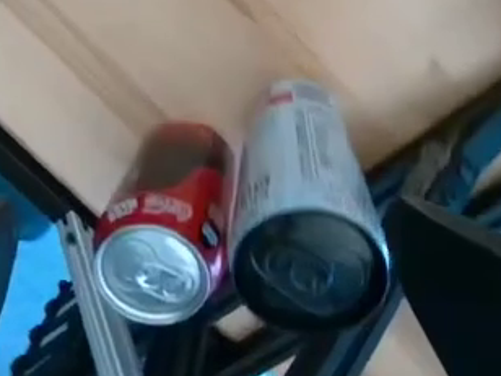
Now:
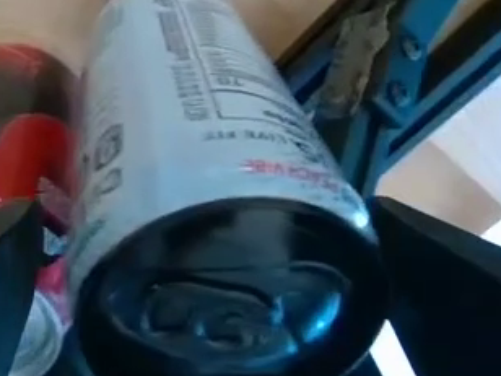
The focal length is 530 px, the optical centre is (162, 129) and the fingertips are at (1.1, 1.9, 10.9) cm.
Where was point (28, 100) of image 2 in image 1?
[205, 158]
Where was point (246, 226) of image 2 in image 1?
[320, 225]
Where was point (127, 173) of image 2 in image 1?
[270, 193]
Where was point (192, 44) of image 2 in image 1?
[313, 141]
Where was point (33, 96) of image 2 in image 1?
[206, 157]
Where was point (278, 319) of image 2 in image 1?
[331, 276]
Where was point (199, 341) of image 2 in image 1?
[290, 280]
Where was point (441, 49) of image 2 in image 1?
[492, 188]
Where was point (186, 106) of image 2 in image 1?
[302, 171]
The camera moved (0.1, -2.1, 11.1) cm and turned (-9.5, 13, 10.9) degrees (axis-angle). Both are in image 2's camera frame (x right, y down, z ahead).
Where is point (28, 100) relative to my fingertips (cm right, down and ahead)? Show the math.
In image 1: (205, 158)
Lens distortion: small
Corrected for the turn = (205, 158) rotated by (9.5, -13, -10.9) degrees = (81, 73)
Parallax in x = 81 − 28 = 53 px
Pixels from centre = 81 − 162 = -81 px
Depth = (focal length × move right − pixels from centre × move ahead) / parallax = (530 × 0.1 − (-81) × 11.1) / 53 = (53 − (-899.1)) / 53 = 952.1 / 53 = 18.0 cm
Right of the camera = (x − centre x) × depth / focal length = (28 − 162) × 18.0 / 530 = -4.6 cm
Down from the camera = (y − centre y) × depth / focal length = (100 − 129) × 18.0 / 530 = -1.0 cm
Offset = (right, down, depth) − fingertips = (-4.6, -1.0, 18.0) − (1.1, 1.9, 10.9) = (-5.7, -2.9, 7.1) cm
Between the fingers? no
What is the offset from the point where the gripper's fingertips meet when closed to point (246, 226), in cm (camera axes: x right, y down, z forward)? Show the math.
In image 1: (320, 225)
Lens distortion: small
Corrected for the turn = (320, 225) rotated by (9.5, -13, -10.9) degrees = (201, 115)
Parallax in y = 115 − 226 = -111 px
Pixels from centre = 115 − 129 = -14 px
Depth = (focal length × move down − pixels from centre × move ahead) / parallax = (530 × (-2.1) − (-14) × 11.1) / (-111) = (-1113 − (-155.4)) / (-111) = -957.6 / (-111) = 8.6 cm
Right of the camera = (x − centre x) × depth / focal length = (246 − 162) × 8.6 / 530 = 1.4 cm
Down from the camera = (y − centre y) × depth / focal length = (226 − 129) × 8.6 / 530 = 1.6 cm
Offset = (right, down, depth) − fingertips = (1.4, 1.6, 8.6) − (1.1, 1.9, 10.9) = (0.3, -0.3, -2.3) cm
Between the fingers? maybe
